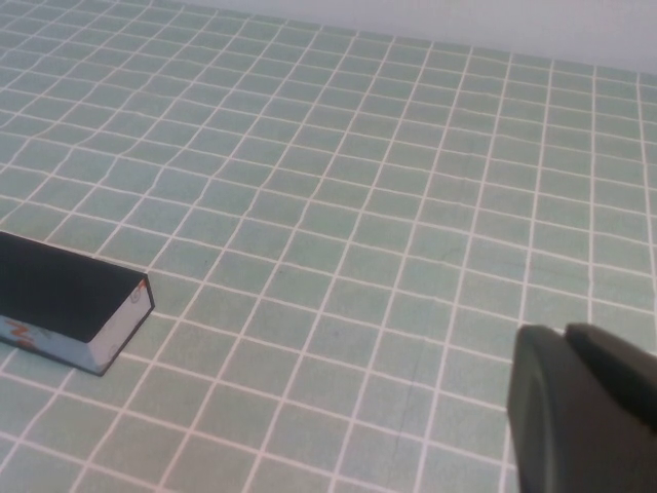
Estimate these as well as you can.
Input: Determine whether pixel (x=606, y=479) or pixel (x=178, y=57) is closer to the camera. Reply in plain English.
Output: Should be pixel (x=606, y=479).
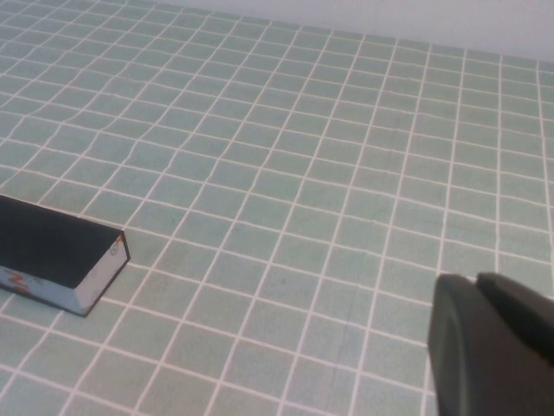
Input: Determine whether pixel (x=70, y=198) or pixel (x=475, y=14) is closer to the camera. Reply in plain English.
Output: Should be pixel (x=70, y=198).
